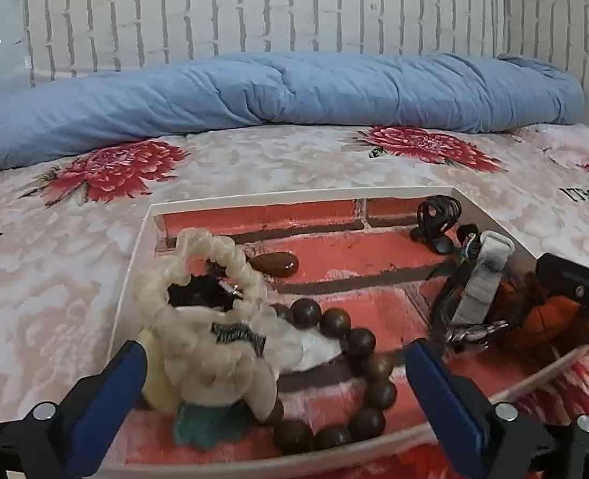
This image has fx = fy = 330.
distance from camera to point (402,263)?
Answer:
276 mm
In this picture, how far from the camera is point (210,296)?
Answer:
214 mm
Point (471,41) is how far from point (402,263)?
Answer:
1271 mm
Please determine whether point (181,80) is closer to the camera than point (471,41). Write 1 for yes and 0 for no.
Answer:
1
